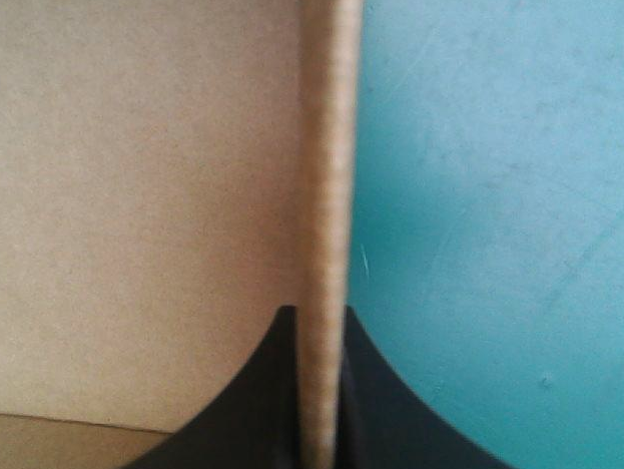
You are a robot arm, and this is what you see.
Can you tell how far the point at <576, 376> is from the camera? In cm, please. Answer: ~17.4 centimeters
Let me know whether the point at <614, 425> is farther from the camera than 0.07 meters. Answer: Yes
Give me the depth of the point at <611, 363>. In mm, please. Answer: ~172 millimeters
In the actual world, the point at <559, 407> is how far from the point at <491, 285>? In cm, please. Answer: ~5.2 centimeters
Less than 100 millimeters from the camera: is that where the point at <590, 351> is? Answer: No
